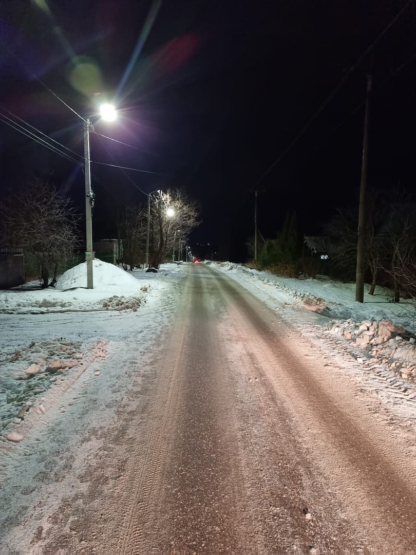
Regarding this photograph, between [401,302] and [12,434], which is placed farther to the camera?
[401,302]

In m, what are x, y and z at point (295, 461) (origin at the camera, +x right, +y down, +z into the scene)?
(0.85, 1.79, 2.97)

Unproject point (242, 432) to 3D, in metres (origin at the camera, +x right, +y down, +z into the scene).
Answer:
(0.39, 1.74, 3.43)

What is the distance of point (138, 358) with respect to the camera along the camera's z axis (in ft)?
18.6

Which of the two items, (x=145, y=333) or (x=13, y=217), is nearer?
(x=145, y=333)

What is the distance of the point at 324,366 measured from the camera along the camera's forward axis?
17.9 feet

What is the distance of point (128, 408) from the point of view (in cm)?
392

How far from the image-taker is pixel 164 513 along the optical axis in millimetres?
2348

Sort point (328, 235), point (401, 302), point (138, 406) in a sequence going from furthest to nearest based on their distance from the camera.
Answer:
point (328, 235) → point (401, 302) → point (138, 406)

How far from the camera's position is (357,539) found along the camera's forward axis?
2.17 metres

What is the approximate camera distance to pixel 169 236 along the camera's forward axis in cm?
3453

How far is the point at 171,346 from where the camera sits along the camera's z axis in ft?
21.1

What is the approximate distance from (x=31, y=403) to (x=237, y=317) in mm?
6449

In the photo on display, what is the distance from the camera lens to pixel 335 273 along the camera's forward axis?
83.0 ft

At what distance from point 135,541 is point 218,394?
7.62 ft

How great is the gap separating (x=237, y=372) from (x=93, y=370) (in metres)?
2.40

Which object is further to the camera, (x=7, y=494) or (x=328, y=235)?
(x=328, y=235)

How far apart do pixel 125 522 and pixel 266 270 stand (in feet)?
94.3

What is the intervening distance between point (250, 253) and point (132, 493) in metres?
52.0

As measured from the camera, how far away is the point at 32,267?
822 inches

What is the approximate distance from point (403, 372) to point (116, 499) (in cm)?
466

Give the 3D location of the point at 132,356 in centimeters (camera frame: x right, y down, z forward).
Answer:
(-144, 151, 580)

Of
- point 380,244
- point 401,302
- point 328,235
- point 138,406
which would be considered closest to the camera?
point 138,406
